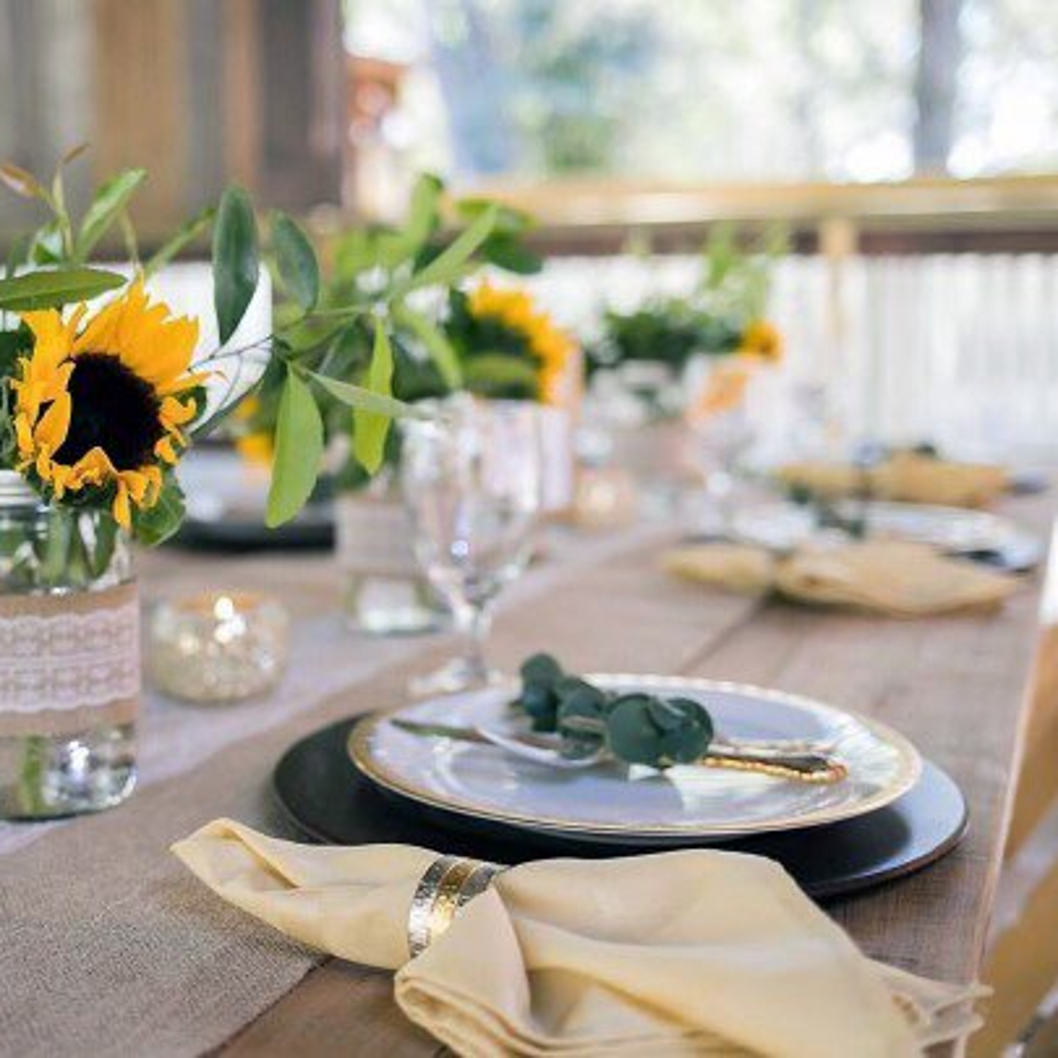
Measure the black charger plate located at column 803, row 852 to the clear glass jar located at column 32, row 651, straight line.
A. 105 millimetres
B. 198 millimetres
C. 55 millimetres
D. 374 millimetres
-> D.
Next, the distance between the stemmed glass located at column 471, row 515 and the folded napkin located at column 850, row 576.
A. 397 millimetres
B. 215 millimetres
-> A.
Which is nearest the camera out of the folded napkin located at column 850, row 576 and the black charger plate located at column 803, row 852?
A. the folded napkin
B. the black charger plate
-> B.
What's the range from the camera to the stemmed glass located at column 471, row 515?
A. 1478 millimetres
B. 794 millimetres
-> A.
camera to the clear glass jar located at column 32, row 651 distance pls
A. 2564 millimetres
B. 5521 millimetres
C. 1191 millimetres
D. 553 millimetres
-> C.
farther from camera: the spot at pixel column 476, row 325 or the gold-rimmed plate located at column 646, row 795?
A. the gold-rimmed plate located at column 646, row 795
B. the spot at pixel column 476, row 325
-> B.
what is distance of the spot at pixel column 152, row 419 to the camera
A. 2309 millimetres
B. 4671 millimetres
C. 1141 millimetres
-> C.
